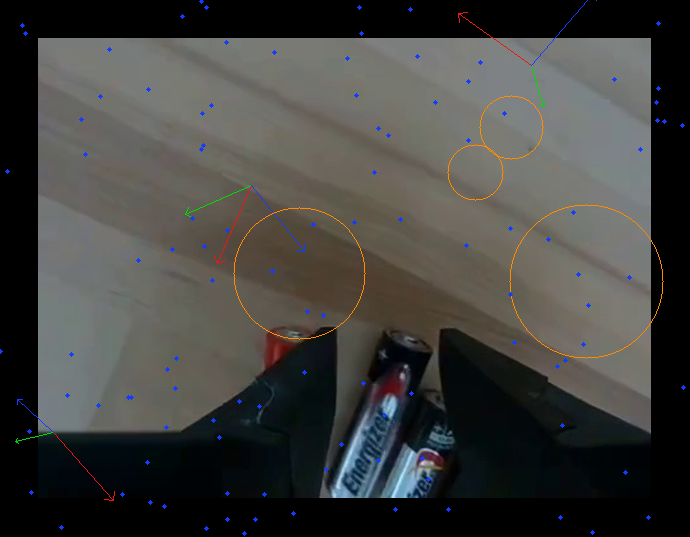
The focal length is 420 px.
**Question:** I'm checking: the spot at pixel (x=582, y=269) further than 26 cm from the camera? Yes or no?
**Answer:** no

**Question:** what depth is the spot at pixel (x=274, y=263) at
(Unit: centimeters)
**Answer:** 11 cm

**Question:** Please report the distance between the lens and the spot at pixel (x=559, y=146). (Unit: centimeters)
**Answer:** 11 cm

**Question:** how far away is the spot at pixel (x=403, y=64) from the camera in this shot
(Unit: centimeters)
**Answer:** 10 cm

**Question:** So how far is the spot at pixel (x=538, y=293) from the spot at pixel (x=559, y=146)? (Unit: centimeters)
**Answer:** 4 cm

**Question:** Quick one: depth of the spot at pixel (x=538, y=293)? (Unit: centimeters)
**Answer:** 12 cm

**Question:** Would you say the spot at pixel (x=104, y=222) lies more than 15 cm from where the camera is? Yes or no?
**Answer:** no

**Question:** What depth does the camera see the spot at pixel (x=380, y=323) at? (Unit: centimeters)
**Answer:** 12 cm

